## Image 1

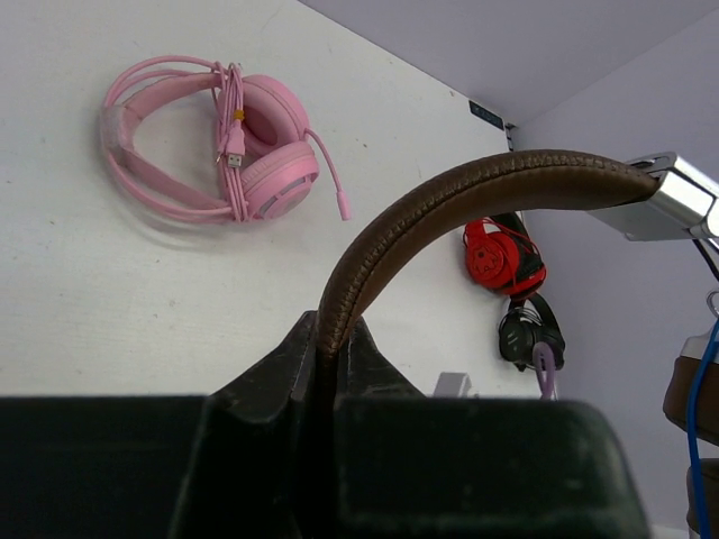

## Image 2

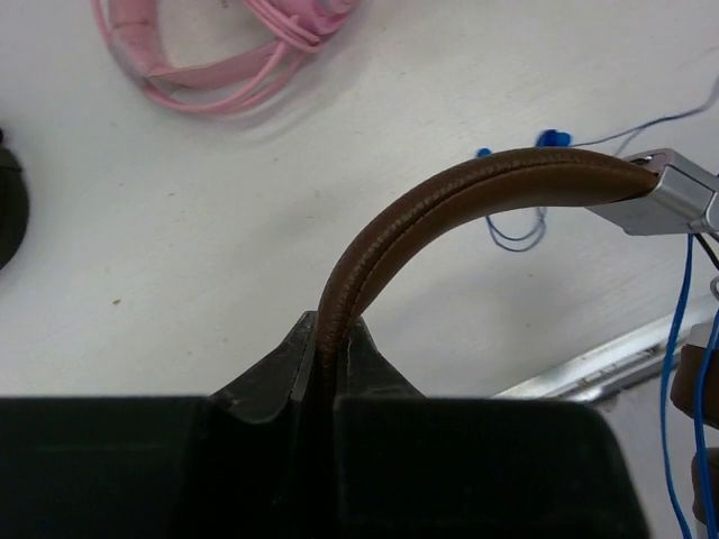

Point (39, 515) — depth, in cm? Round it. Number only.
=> 3
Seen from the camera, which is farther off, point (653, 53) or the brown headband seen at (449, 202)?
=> point (653, 53)
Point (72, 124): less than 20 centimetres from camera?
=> No.
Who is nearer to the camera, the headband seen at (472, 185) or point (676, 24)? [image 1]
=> headband seen at (472, 185)
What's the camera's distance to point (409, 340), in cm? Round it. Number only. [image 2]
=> 35
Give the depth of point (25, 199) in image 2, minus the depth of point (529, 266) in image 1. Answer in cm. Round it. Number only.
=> -30
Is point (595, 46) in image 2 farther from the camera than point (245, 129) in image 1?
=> No.
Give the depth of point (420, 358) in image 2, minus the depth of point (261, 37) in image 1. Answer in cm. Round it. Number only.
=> -26
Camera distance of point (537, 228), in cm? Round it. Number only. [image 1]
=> 92
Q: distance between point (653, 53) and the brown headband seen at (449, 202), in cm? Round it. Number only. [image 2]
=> 31
